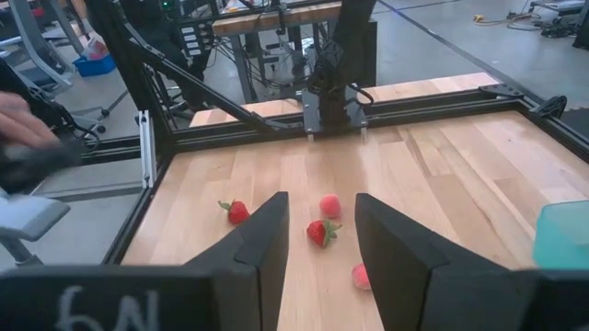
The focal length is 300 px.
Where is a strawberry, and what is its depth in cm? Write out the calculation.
Pixel: (322, 229)
Edge pixels: (308, 226), (336, 238)
Apparent size = √((336 − 308)² + (238 − 226)²) = 30 px
Physical size ≈ 4.2 cm
Distance = focal length × physical size / apparent size = 300 × 4.2 / 30 = 42.0 cm
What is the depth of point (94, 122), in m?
2.807
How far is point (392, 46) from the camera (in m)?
3.612
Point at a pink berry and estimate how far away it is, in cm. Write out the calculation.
Pixel: (329, 206)
Edge pixels: (330, 194), (330, 218)
Apparent size = 218 − 194 = 24 px
Physical size ≈ 3.5 cm
Distance = focal length × physical size / apparent size = 300 × 3.5 / 24 = 43.8 cm
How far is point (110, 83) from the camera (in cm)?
360.0
